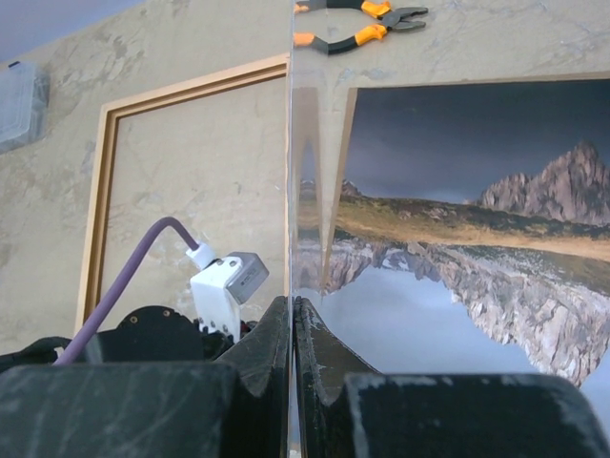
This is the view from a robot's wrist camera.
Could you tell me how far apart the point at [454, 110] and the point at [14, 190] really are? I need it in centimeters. 72.1 centimetres
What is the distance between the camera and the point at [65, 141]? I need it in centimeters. 68.6 centimetres
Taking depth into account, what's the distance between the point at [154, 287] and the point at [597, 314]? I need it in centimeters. 49.5 centimetres
